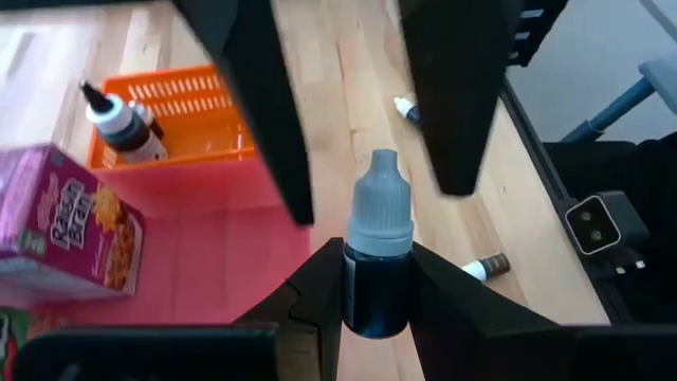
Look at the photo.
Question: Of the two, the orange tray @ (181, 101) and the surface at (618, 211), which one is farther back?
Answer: The orange tray @ (181, 101)

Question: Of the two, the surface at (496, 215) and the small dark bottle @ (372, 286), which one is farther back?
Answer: The surface at (496, 215)

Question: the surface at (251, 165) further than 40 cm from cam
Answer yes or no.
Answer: No

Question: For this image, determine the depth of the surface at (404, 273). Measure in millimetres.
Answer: 87 mm

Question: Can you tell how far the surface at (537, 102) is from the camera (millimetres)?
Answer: 1475 mm

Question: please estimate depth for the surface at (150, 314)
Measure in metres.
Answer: 0.283 m

